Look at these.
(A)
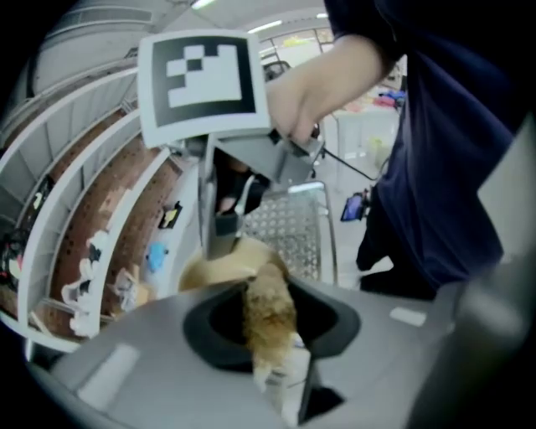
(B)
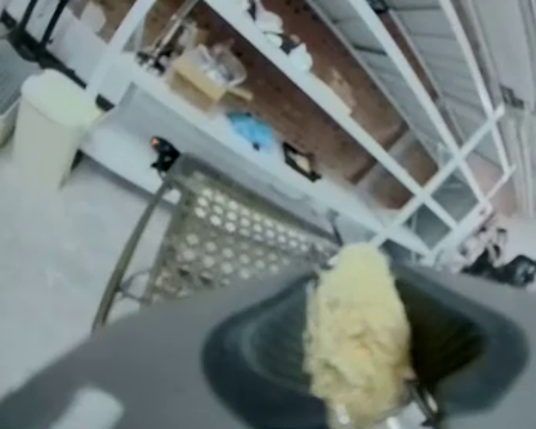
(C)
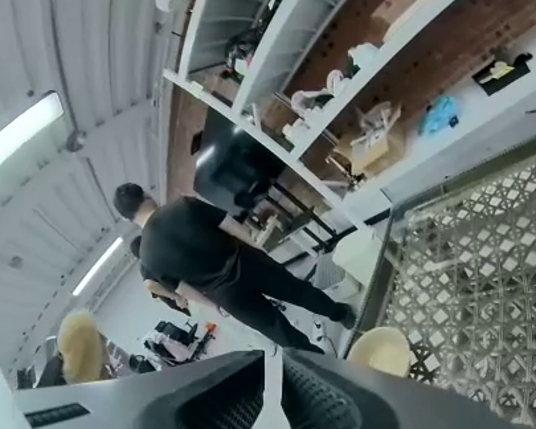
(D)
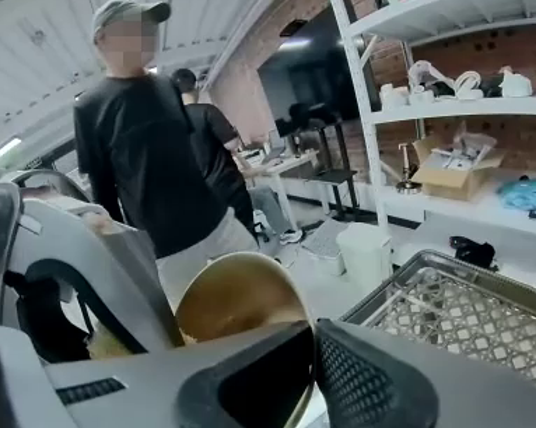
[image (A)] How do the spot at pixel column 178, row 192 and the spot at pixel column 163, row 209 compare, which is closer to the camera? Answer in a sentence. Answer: Comparing the spot at pixel column 178, row 192 and the spot at pixel column 163, row 209, the smaller distance from the camera belongs to the spot at pixel column 163, row 209.
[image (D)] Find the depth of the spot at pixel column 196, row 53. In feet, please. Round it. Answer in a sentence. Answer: The image puts the spot at pixel column 196, row 53 at a depth of 9 feet.
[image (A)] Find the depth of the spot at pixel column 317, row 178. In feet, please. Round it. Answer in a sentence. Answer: The spot at pixel column 317, row 178 lies at roughly 4 feet from the camera.
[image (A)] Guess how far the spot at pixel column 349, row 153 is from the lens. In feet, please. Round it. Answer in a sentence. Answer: The estimated depth of the spot at pixel column 349, row 153 from the camera is 5 feet.
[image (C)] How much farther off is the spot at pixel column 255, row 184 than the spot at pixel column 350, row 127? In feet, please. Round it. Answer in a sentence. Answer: The spot at pixel column 255, row 184 sits deeper in the scene than the spot at pixel column 350, row 127, by 1 foot.
